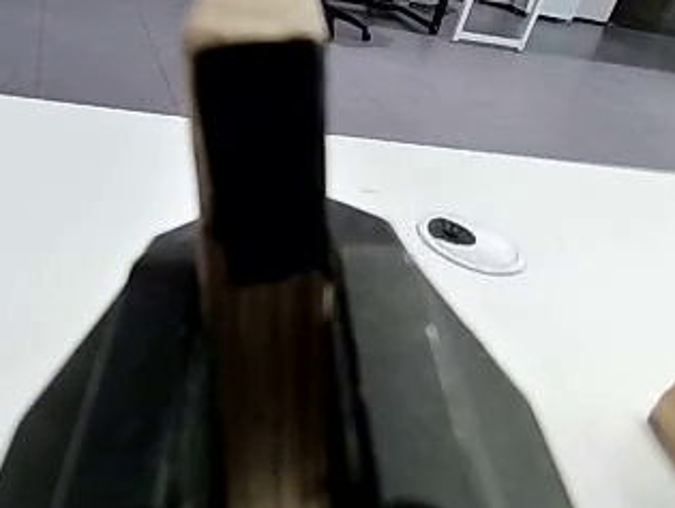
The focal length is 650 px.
Query: Which is closer: the surface at x=669, y=408, the surface at x=103, y=118? Tell me briefly.
Result: Should be the surface at x=669, y=408.
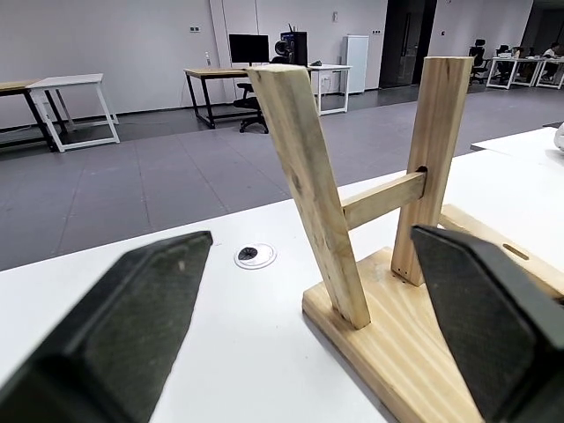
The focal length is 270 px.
Query: Which is closer: the surface at x=254, y=365, the surface at x=456, y=258? Tell me briefly.
Result: Should be the surface at x=456, y=258.
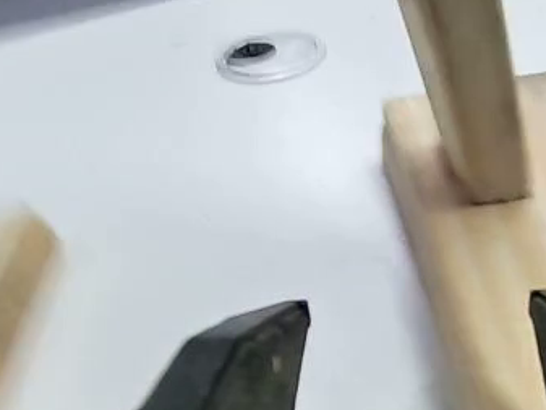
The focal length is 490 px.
Query: Which is closer: the surface at x=541, y=239, the surface at x=388, y=273? Tell me briefly.
Result: Should be the surface at x=541, y=239.
